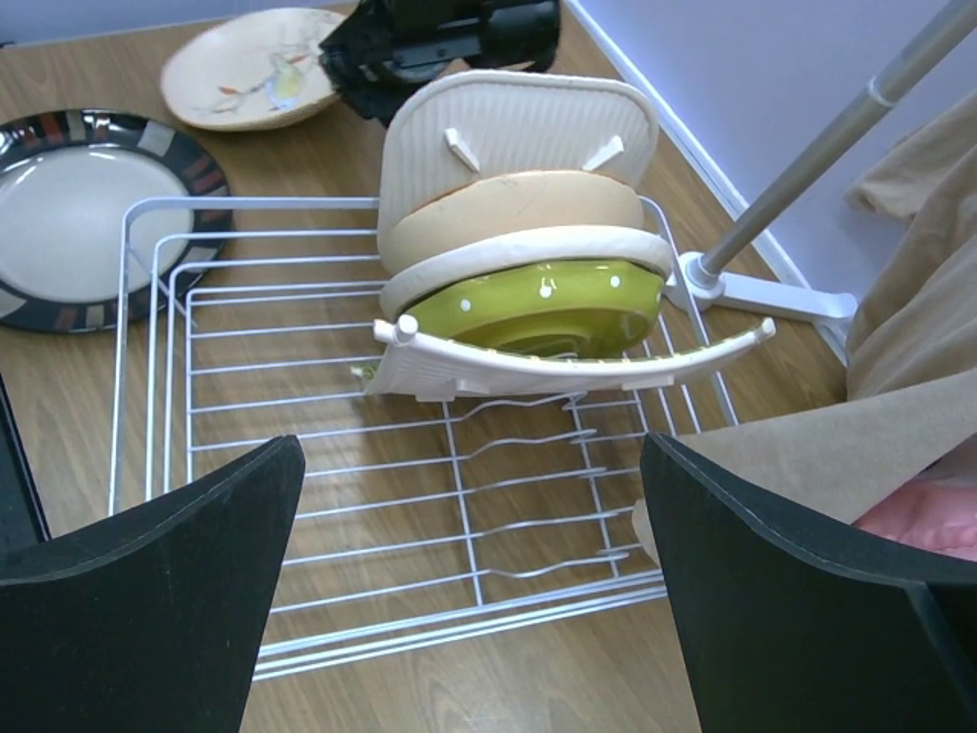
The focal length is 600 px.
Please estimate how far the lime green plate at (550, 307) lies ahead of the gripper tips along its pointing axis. 17.3 centimeters
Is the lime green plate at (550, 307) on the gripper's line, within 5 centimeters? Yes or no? no
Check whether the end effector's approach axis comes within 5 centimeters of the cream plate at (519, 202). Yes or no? no
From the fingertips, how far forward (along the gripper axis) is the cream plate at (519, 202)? 23.6 centimeters
